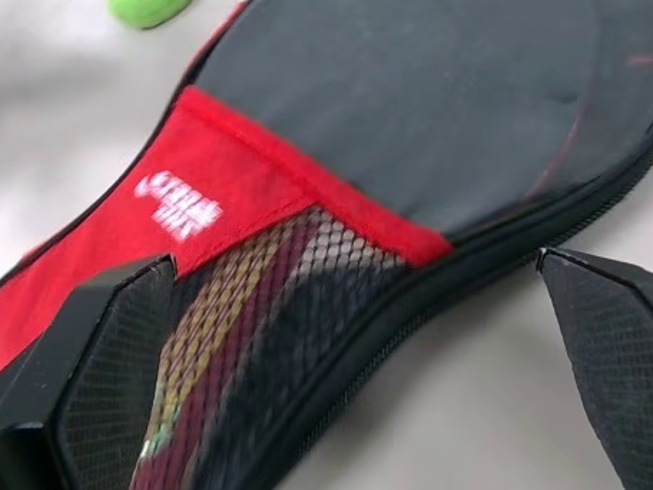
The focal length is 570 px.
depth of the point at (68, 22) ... 32 cm.
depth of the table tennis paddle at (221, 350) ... 14 cm.
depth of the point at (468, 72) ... 17 cm.
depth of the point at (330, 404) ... 14 cm.
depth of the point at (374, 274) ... 14 cm.
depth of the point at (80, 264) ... 18 cm.
